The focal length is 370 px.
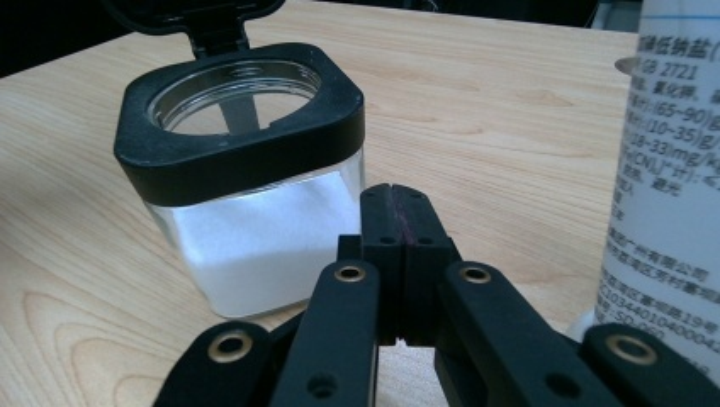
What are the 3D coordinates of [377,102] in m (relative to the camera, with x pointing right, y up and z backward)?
(0.014, 0.077, -0.284)

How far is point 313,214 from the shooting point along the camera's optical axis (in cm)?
12.2

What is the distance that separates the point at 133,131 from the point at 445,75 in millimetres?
263

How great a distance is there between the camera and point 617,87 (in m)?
0.277

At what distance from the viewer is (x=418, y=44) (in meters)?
0.368

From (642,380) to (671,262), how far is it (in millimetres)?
29

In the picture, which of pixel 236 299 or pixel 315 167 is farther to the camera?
pixel 236 299

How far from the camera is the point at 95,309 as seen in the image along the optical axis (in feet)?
0.522

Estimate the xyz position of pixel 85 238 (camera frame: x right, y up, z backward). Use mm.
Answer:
(-144, -18, -192)

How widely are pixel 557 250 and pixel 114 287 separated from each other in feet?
0.665

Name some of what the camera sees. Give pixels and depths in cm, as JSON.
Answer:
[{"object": "jar", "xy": [247, 153], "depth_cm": 9.8}, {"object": "pouch", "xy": [671, 170], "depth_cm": 6.5}]

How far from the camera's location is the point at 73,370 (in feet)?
0.456

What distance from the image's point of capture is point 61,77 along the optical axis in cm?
36.7

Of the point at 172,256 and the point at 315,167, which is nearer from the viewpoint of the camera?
the point at 315,167

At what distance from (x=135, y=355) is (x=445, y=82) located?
10.84 inches

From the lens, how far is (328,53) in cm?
36.6

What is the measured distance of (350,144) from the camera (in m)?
0.110

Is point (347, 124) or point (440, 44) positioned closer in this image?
point (347, 124)
